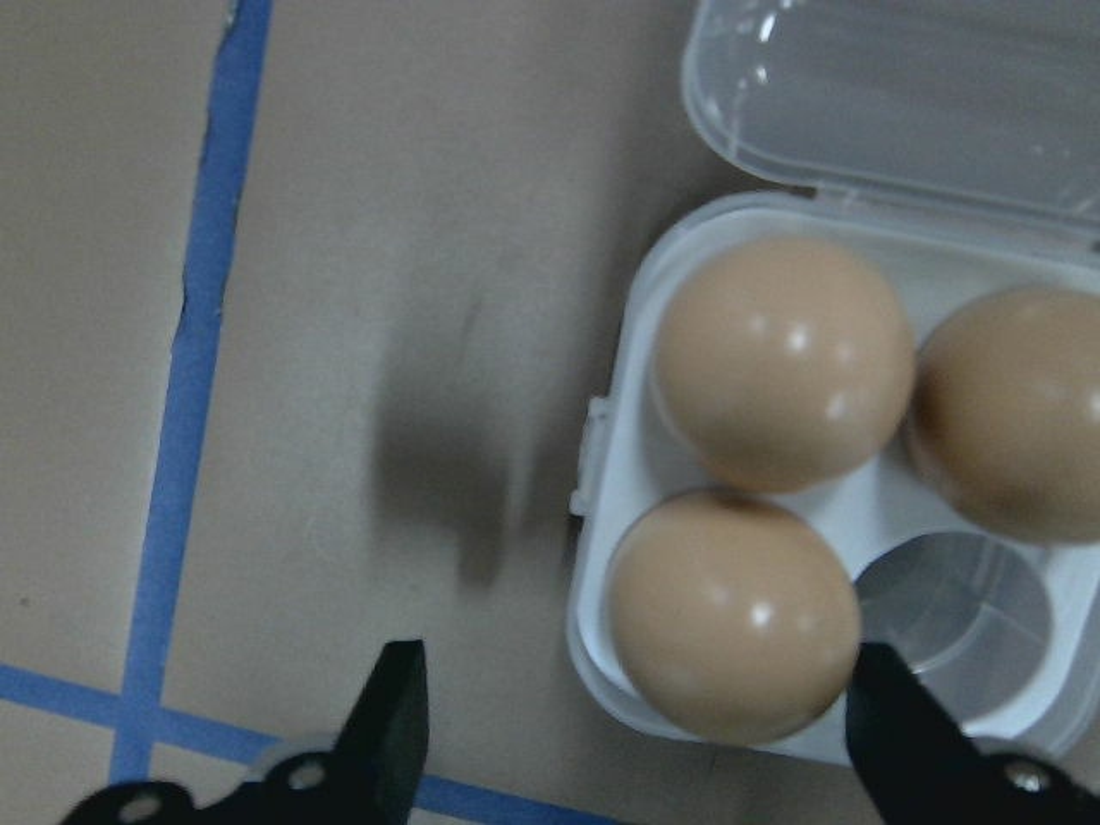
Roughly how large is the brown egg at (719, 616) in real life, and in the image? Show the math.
Actual span ≈ 4.3 cm
Opposite edges: (611, 587), (854, 653)
Apparent span = √((854 - 611)² + (653 - 587)²) = 252 px
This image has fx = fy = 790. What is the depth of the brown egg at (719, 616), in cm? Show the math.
Distance from the camera = focal length × actual span / apparent span = 790 × 4.3 / 252 = 13.5 cm
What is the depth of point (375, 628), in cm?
19.6
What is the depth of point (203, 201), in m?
0.177
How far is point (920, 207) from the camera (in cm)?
15.6
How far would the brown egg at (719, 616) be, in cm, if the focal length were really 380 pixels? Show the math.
Distance from the camera = focal length × actual span / apparent span = 380 × 4.3 / 252 = 6.5 cm
